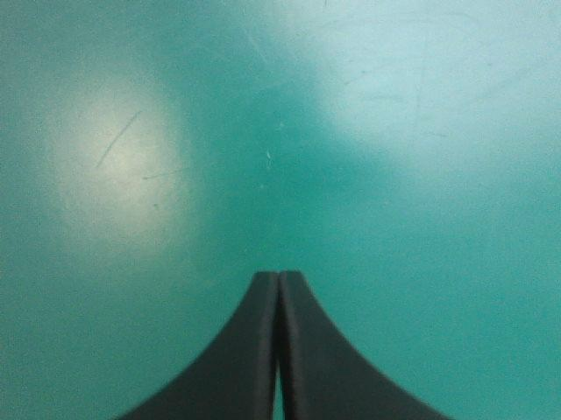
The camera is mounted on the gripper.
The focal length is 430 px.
Operator: what is distance of the teal-green cover at (124,165) to the camera
Robot: It's 7.7 in away.
Operator: So how far away from us is the point at (17,27) in this picture?
Robot: It's about 7.3 in away.
Operator: how far apart the point at (173,228) and the teal-green cover at (124,165)
Robot: Around 1.4 in, point to point.
Operator: i need the depth for the point at (173,228)
Robot: Estimated at 8.0 in.
Operator: how far apart the point at (346,97) and the point at (17,27)
Robot: Straight line: 5.6 in.
